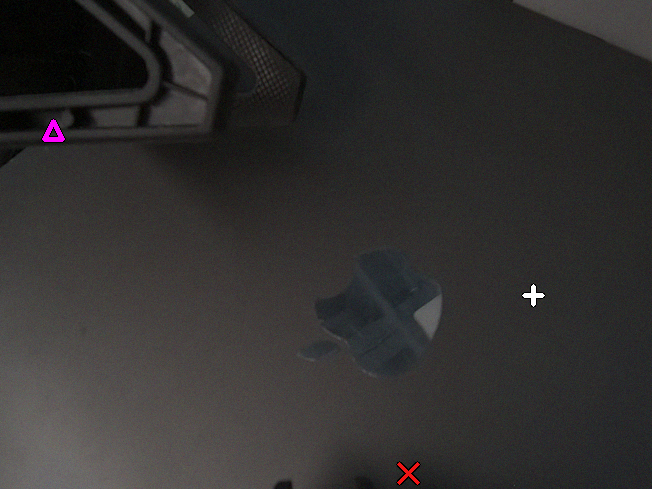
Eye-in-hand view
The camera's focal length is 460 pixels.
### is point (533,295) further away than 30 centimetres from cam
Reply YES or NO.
NO

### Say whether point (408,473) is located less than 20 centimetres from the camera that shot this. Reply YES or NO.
YES

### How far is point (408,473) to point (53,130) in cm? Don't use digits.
Ten centimetres

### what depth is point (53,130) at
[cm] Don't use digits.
Nine centimetres

